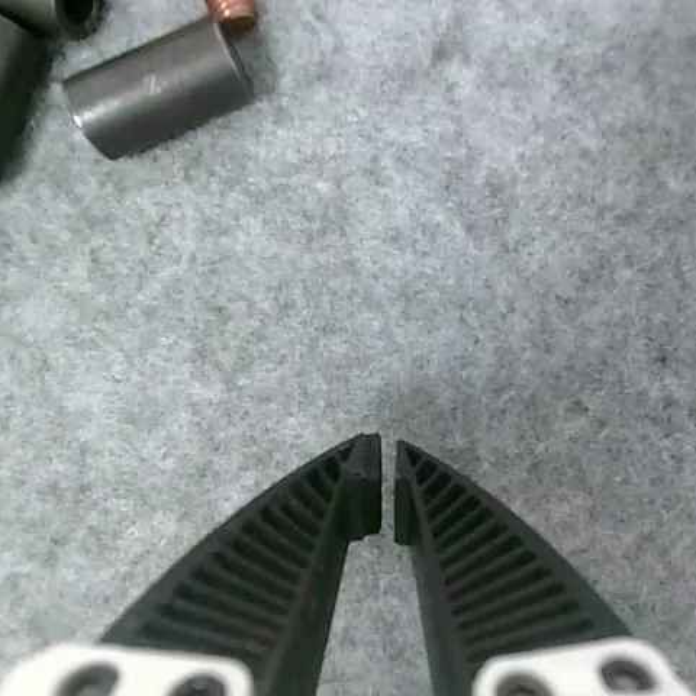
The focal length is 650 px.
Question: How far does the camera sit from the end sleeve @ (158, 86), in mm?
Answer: 132 millimetres

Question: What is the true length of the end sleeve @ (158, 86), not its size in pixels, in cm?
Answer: 3.5 centimetres

